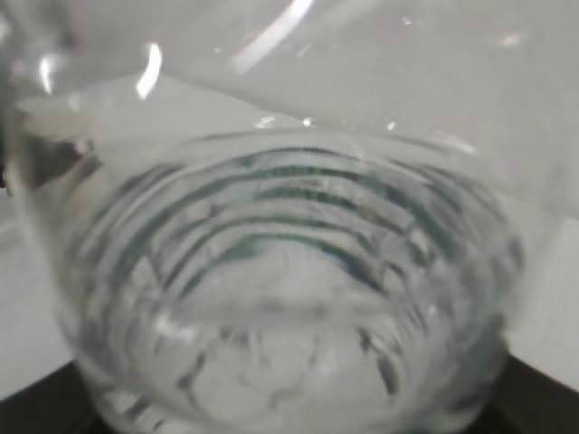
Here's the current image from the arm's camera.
delta depth the spot at <548, 285> vs the spot at <491, 420>? Roughly is fine. Say it as you would aloud. Answer: twenty-eight centimetres
Is the spot at <551, 362> nearer the camera than the spot at <457, 416>, or is it the reverse? Answer: the spot at <457, 416>
Camera-to-spot at <61, 410> range? Roughly is fine. Say it as you would aloud. Answer: six centimetres
